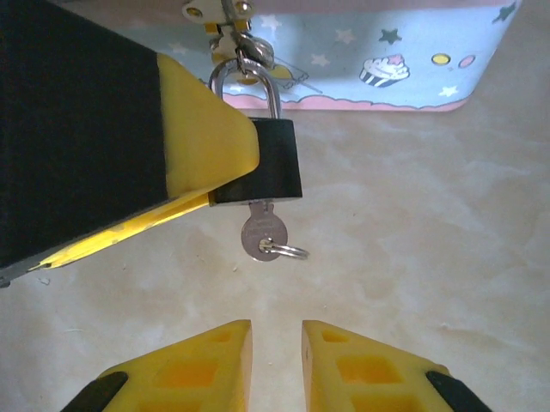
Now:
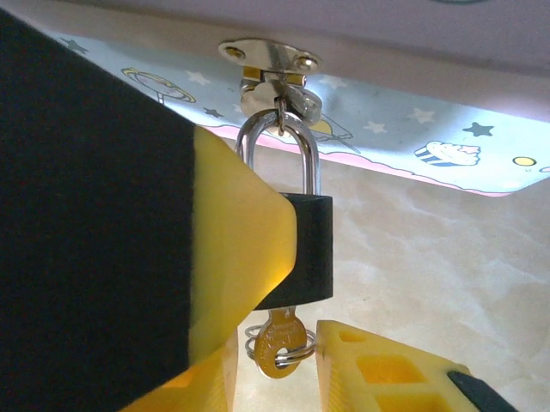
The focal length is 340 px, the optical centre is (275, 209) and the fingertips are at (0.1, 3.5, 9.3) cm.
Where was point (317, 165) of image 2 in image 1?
[278, 98]
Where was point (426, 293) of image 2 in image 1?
[411, 200]
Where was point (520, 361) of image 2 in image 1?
[513, 250]
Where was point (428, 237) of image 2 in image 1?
[406, 151]
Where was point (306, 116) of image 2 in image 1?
[262, 60]
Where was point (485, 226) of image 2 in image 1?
[460, 132]
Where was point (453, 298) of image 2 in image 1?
[438, 201]
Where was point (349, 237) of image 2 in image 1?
[334, 163]
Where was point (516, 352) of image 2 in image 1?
[508, 241]
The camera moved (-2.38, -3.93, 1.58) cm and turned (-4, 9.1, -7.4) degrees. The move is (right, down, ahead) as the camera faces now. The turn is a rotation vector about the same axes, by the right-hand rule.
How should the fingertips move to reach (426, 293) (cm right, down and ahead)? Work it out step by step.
In image 1: (411, 200)
Lens distortion: small
Without the rotation = (411, 200) rotated by (4, -9.1, 7.4) degrees = (354, 191)
Parallax in y = 191 - 293 = -102 px
Pixels from centre = 191 - 209 = -18 px
Depth = (focal length * move down - pixels from centre * move ahead) / parallax = (340 * (-3.93) - (-18) * 1.58) / (-102) = (-1336.2 - (-28.44)) / (-102) = -1307.76 / (-102) = 12.8 cm
Right of the camera = (x - centre x) * depth / focal length = (426 - 275) * 12.8 / 340 = 5.7 cm
Down from the camera = (y - centre y) * depth / focal length = (293 - 209) * 12.8 / 340 = 3.2 cm
Offset = (right, down, depth) - fingertips = (5.7, 3.2, 12.8) - (0.1, 3.5, 9.3) = (5.6, -0.3, 3.5) cm
Between the fingers? no
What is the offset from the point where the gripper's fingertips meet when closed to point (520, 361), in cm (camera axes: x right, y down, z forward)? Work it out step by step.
In image 1: (513, 250)
Lens distortion: small
Without the rotation = (513, 250) rotated by (4, -9.1, 7.4) degrees = (434, 248)
Parallax in y = 248 - 361 = -113 px
Pixels from centre = 248 - 209 = 39 px
Depth = (focal length * move down - pixels from centre * move ahead) / parallax = (340 * (-3.93) - 39 * 1.58) / (-113) = (-1336.2 - 61.62) / (-113) = -1397.82 / (-113) = 12.4 cm
Right of the camera ~ 9.1 cm
Down from the camera ~ 5.6 cm
Offset = (right, down, depth) - fingertips = (9.1, 5.6, 12.4) - (0.1, 3.5, 9.3) = (9.0, 2.1, 3.1) cm
Between the fingers? no
